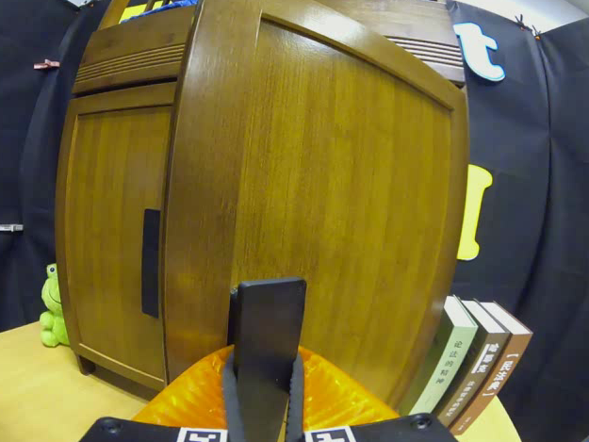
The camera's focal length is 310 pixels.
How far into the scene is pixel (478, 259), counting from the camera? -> 80.9 centimeters.
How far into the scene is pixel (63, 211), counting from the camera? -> 37.2 centimeters.
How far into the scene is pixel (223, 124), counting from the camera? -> 13.0 centimeters.
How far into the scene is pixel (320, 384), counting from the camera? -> 10.4 centimeters.
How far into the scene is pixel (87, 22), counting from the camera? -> 76.4 centimeters.
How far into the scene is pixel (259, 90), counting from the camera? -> 13.8 centimeters.
